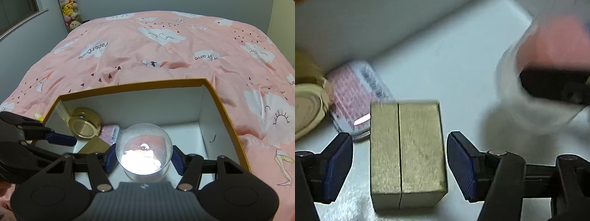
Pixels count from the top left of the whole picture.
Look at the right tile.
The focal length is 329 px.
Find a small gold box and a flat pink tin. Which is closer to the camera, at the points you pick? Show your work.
Small gold box: pixel (406, 155), depth ≈ 14.9 cm
Flat pink tin: pixel (359, 96), depth ≈ 25.1 cm
Comparison: 14.9 < 25.1
Answer: small gold box
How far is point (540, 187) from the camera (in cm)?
9.1
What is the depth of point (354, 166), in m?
0.24
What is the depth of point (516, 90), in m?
0.17
